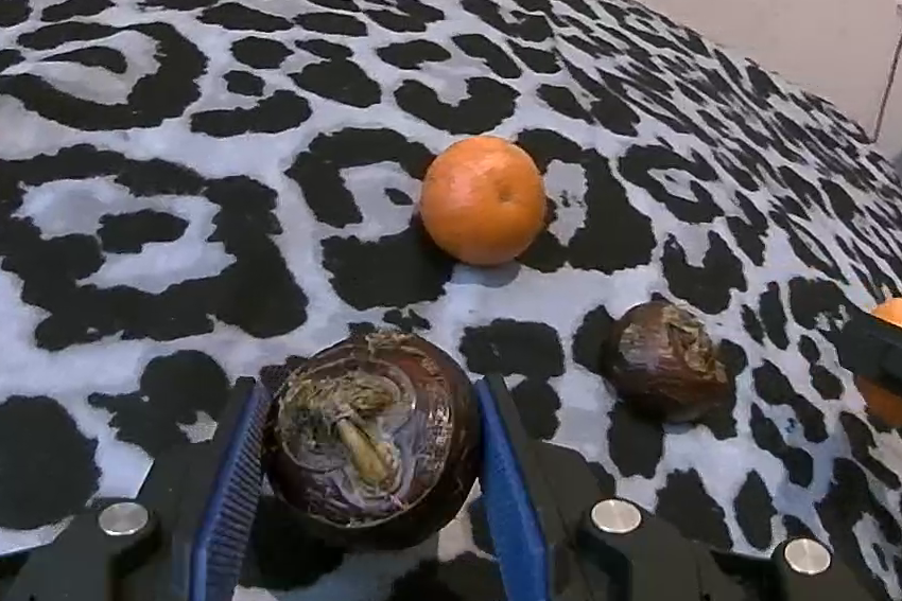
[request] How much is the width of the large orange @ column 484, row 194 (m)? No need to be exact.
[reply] roughly 0.04 m
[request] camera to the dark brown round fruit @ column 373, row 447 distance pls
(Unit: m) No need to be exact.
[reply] Somewhere near 0.11 m.
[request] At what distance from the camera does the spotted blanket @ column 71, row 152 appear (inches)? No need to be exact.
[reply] Its depth is about 7 in.
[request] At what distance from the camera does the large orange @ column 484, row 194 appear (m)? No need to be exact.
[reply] 0.19 m, roughly.
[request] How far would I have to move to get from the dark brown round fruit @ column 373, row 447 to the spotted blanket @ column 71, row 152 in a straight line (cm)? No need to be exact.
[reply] They're about 13 cm apart.
